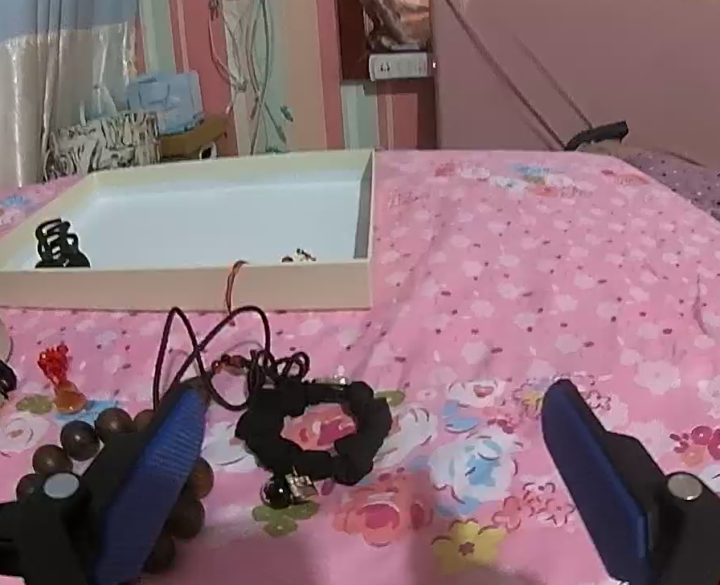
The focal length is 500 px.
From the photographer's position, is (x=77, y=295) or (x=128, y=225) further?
(x=128, y=225)

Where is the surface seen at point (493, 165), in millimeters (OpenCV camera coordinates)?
(143, -134, 506)

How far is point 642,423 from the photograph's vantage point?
7.81 inches

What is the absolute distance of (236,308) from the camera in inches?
12.01

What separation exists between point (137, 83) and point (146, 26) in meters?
0.162

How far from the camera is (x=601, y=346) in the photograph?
24.9cm

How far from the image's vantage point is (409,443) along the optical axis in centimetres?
20.7

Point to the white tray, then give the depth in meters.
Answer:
[168, 284], 0.298 meters

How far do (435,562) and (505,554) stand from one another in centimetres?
2.5

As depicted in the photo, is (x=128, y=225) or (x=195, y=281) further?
(x=128, y=225)

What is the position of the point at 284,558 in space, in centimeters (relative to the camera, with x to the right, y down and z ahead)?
(-2.7, 9.6, 15.9)

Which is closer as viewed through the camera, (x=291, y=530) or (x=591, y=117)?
(x=291, y=530)

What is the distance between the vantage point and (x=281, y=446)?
0.644 feet

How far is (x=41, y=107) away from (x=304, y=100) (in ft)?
2.129

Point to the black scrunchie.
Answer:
(321, 432)

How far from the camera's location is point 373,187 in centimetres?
39.4

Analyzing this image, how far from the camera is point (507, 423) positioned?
212 millimetres

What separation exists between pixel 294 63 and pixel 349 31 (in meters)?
0.158

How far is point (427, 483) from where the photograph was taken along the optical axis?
0.187 meters
